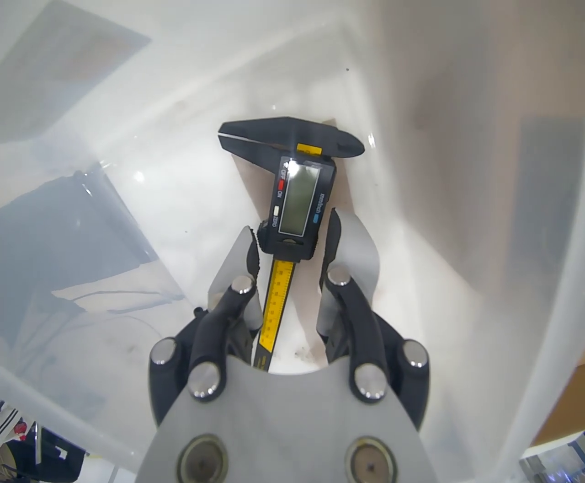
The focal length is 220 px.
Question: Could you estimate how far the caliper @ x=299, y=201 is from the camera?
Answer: 4.3 in

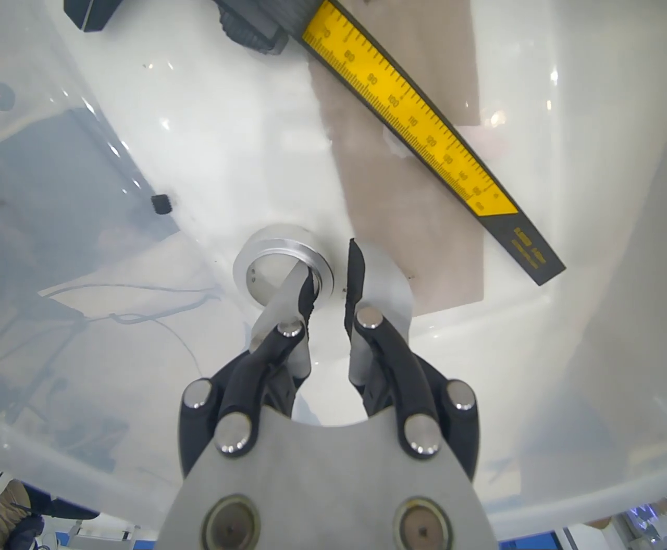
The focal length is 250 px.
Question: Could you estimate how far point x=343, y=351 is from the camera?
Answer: 6.7 in

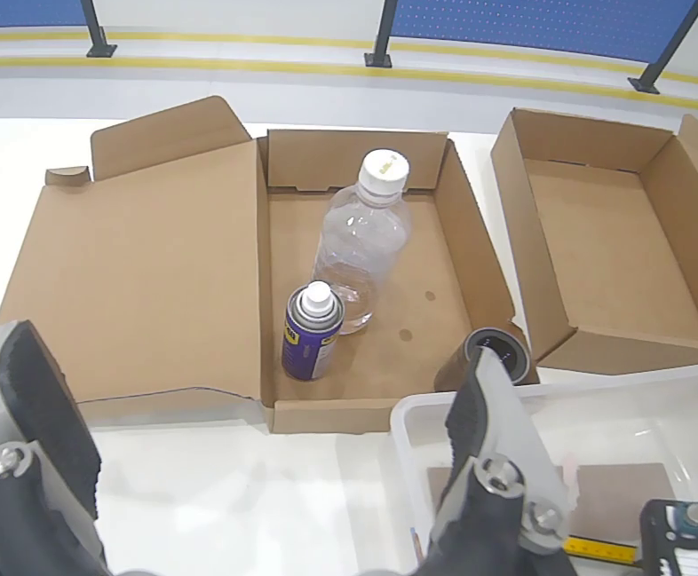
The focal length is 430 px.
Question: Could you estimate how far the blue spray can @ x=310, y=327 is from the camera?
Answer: 12.4 in

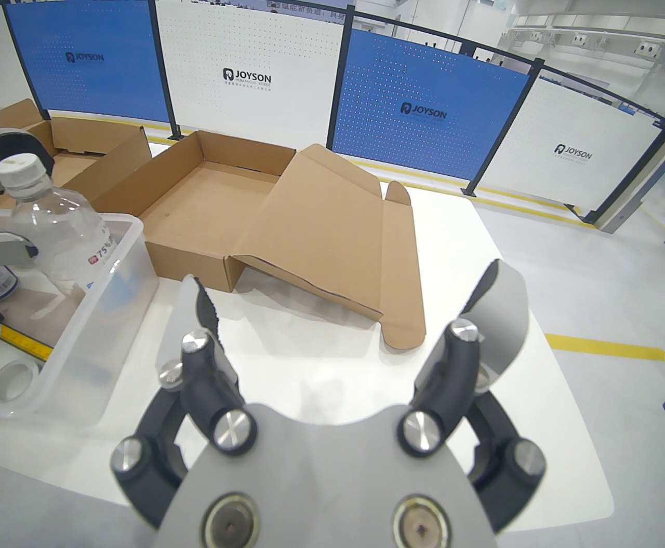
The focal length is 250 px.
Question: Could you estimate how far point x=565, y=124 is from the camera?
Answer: 76.9 in

